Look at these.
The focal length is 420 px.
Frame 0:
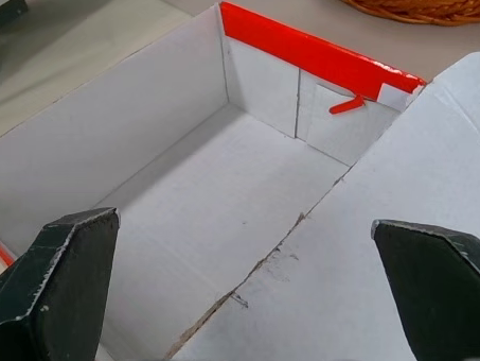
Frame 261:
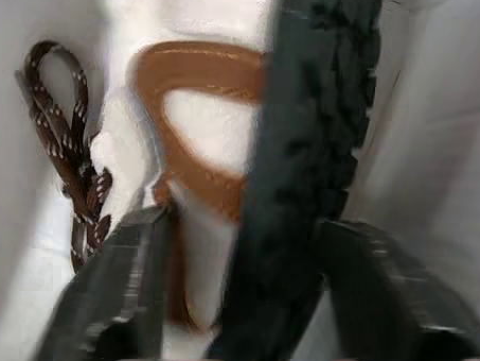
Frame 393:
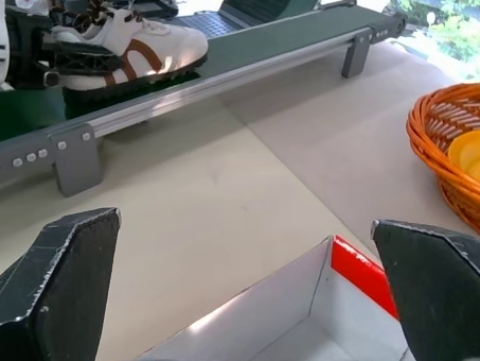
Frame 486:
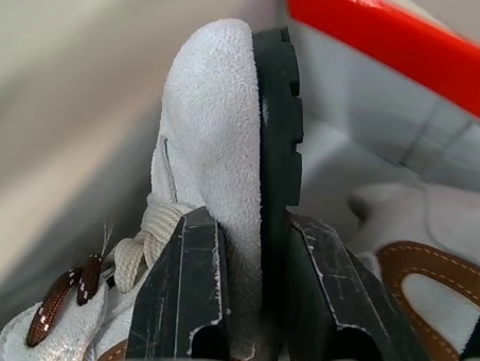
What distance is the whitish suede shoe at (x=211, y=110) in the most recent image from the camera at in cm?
8.2
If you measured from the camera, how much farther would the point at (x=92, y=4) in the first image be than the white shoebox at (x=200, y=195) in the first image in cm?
18.2
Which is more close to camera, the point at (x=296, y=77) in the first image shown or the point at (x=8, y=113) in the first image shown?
point at (x=296, y=77) in the first image shown
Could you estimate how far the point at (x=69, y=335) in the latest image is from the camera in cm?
11.3
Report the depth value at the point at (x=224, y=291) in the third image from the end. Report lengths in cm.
10.1
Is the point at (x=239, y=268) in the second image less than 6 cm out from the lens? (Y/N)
N
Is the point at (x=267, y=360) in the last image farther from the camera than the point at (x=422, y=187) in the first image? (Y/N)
N
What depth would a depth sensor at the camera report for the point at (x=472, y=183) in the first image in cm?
18.1
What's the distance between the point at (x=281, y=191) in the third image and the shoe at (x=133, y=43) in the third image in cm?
19.5
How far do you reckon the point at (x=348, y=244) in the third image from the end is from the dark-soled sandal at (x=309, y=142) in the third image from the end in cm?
2.4
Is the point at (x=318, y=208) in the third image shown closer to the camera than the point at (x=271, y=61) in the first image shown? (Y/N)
N
